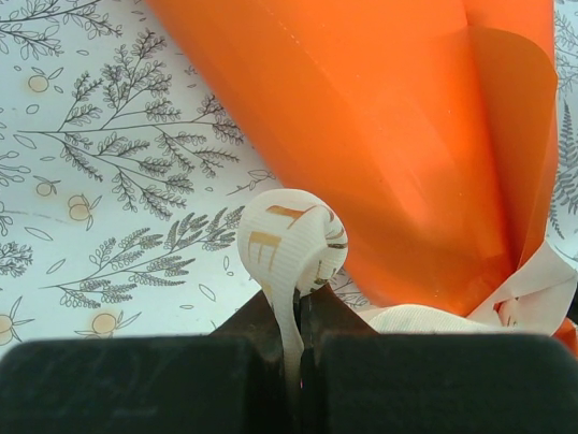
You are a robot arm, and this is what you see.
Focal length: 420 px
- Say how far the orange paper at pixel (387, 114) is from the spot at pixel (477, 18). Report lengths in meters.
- That's roughly 0.064 meters.
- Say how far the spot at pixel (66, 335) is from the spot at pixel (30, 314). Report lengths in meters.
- That's roughly 0.020 meters.
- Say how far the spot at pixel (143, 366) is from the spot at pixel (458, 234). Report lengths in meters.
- That's roughly 0.191 meters.
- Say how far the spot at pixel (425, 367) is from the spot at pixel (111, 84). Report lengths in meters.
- That's roughly 0.240 meters.
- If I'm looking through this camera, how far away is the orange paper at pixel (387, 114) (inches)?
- Around 7.0 inches.
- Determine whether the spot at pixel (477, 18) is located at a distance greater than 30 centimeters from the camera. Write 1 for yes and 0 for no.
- 0
